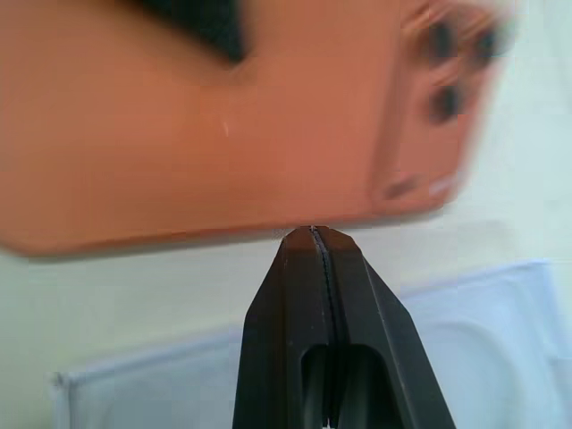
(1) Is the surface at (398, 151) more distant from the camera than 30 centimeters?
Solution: No.
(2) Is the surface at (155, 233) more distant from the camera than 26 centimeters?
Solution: No.
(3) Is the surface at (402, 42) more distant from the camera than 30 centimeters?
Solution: No.
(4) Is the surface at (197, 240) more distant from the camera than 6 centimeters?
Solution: Yes.
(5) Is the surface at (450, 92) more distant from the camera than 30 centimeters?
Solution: No.
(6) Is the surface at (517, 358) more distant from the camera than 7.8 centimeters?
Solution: Yes.
